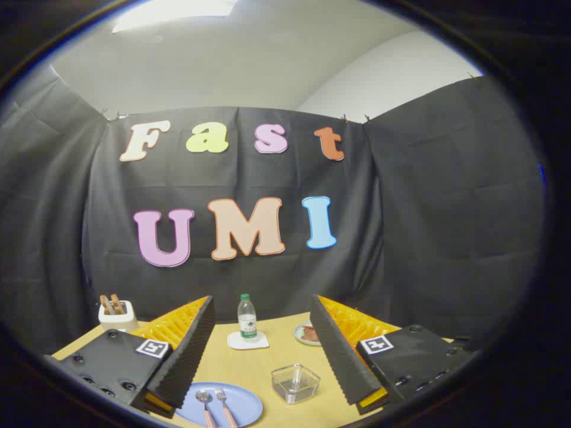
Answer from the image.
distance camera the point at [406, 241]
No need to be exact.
89cm
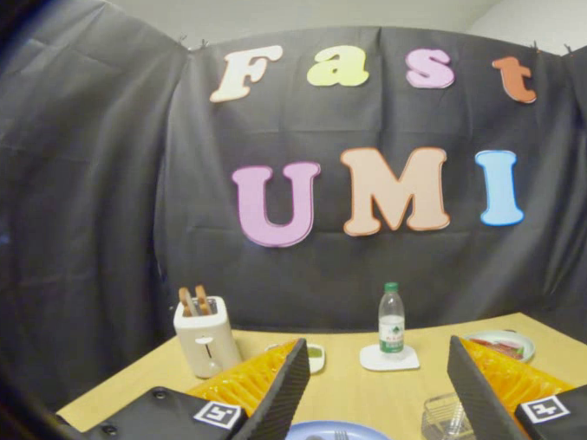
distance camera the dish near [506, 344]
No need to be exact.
48cm
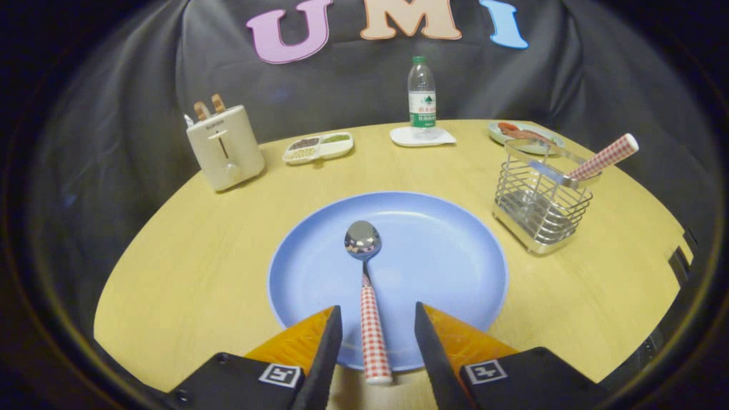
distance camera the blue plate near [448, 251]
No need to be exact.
22cm
